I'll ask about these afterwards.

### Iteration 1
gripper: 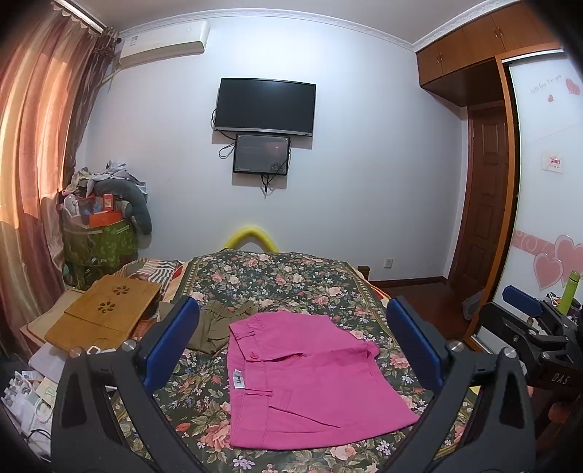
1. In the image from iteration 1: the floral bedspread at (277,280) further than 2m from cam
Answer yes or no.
No
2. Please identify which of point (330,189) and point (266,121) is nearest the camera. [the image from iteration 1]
Point (266,121)

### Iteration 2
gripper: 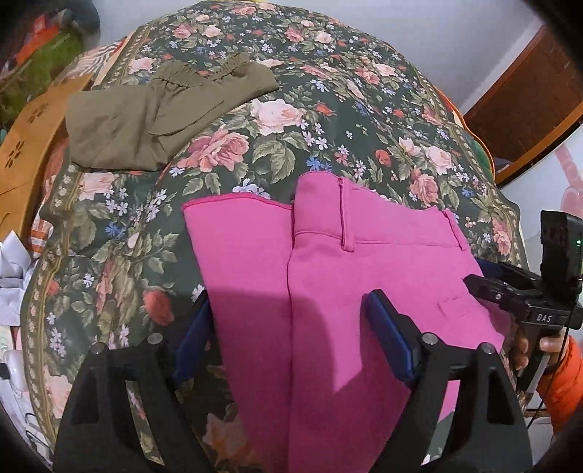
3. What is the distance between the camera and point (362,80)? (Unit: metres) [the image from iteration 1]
1.55m
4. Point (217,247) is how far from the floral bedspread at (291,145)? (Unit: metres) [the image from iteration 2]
0.12m
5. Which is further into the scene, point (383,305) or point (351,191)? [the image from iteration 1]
Point (351,191)
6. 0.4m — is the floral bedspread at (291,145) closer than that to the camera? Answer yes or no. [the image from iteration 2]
Yes
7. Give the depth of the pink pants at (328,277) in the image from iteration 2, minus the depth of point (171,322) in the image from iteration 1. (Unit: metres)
0.03m
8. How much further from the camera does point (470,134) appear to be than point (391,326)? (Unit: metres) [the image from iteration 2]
0.26m
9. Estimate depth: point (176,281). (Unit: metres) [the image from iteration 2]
0.12m
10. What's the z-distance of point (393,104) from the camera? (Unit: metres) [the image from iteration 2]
0.34m
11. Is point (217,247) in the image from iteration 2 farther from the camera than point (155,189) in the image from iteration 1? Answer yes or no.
No
